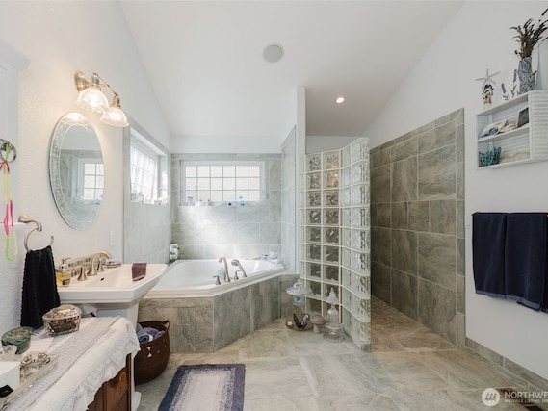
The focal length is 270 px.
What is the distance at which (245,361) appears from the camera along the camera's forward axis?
223cm

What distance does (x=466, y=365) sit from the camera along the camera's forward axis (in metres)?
2.24

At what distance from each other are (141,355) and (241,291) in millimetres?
1040

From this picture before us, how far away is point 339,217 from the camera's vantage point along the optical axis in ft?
9.26

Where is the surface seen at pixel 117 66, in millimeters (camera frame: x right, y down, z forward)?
(-1348, -1195, 2254)

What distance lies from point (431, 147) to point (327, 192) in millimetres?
1135

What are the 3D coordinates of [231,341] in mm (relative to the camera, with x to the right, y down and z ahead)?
(-408, 1290, 2534)

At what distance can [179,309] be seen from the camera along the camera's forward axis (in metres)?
2.36

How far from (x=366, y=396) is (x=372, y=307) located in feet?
5.85

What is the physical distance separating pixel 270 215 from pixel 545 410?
319cm

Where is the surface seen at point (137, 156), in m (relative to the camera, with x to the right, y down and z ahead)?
(-1.55, -0.56, 2.97)

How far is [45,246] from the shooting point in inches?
56.2

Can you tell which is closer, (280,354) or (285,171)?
(280,354)

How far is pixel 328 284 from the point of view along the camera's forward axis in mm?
2886

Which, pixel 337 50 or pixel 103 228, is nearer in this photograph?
pixel 103 228

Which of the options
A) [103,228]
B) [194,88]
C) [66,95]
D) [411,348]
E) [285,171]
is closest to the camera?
[66,95]

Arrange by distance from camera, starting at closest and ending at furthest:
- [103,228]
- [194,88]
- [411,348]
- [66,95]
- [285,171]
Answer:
1. [66,95]
2. [103,228]
3. [411,348]
4. [194,88]
5. [285,171]

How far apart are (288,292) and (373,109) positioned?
2.70m

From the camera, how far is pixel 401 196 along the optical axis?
3.35 m

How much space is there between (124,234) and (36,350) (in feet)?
4.61

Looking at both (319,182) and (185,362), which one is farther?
(319,182)

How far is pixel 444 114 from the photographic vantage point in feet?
8.79

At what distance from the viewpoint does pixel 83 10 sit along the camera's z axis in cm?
176
